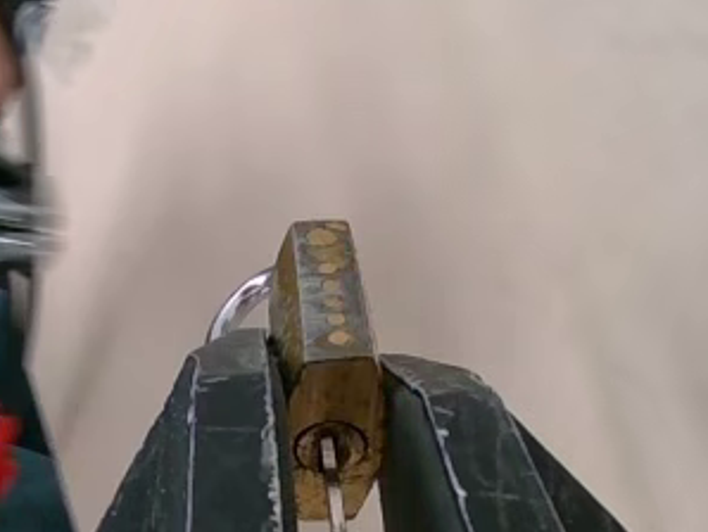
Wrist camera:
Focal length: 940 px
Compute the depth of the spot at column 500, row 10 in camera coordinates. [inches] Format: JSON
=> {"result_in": 9}
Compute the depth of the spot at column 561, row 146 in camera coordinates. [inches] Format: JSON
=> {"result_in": 8}
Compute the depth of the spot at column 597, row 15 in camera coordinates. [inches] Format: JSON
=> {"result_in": 8}
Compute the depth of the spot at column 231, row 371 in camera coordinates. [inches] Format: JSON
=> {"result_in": 3}
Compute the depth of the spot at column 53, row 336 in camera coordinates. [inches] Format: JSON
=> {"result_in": 16}
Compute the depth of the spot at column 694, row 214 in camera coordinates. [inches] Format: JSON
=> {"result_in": 6}
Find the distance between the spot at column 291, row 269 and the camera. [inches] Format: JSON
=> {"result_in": 4}
